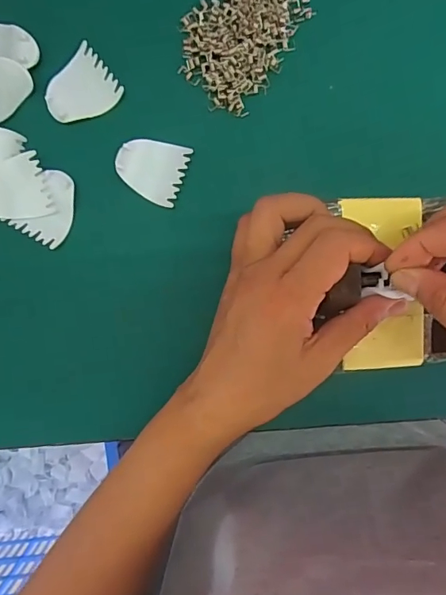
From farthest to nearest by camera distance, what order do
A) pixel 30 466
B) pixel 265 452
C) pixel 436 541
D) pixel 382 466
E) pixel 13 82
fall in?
pixel 30 466
pixel 265 452
pixel 382 466
pixel 13 82
pixel 436 541

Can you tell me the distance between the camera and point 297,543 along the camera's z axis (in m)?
0.243

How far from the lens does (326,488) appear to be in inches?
12.16

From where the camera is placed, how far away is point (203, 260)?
30.3cm

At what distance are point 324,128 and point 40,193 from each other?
194 millimetres

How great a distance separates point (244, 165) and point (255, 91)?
46mm

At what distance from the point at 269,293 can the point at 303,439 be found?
195 mm

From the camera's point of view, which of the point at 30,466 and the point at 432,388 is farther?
the point at 30,466

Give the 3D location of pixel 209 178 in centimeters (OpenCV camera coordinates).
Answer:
(-0.8, -7.7, 29.8)

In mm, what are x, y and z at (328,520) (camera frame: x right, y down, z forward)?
(62, 131, 270)

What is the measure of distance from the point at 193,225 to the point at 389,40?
180 millimetres

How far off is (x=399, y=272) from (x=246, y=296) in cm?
7.9

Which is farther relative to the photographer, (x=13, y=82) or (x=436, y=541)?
(x=13, y=82)

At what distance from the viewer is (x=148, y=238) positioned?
0.299m

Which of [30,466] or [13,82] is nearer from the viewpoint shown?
[13,82]

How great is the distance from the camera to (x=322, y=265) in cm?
23.6

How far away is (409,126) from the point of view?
32.1 cm

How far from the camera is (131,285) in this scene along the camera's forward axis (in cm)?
30.0

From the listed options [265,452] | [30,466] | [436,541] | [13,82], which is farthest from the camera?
[30,466]

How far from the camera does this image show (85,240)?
301 millimetres

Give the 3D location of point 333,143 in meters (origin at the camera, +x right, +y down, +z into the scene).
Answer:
(0.077, -0.106, 0.319)

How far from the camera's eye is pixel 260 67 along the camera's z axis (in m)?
0.291

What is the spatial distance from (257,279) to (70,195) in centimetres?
14.1
